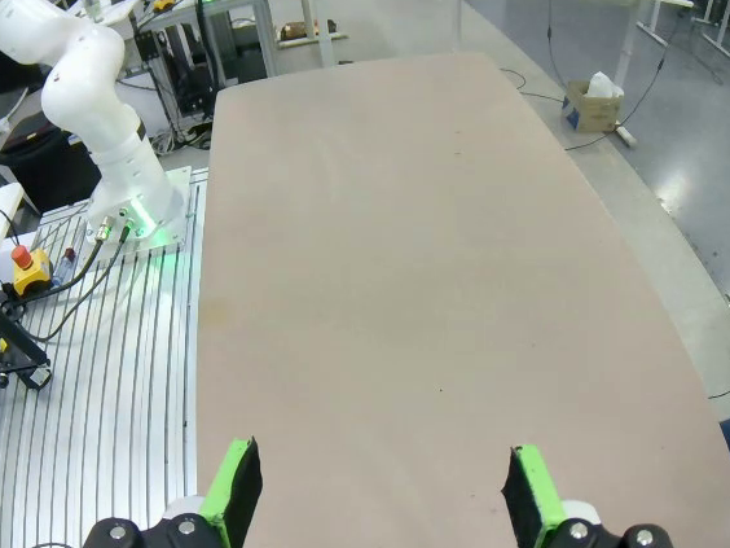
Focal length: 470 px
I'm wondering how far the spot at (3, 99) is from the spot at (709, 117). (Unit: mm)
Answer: approx 6341 millimeters
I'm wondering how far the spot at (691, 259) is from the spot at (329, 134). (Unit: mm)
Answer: approx 1780 millimeters
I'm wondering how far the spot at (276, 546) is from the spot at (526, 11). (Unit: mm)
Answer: approx 4471 millimeters
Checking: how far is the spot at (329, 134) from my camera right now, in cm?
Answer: Around 79.0 centimeters.
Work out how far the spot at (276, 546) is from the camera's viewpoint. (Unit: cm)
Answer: That's 38.7 centimeters.
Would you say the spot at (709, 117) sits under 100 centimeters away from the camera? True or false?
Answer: False
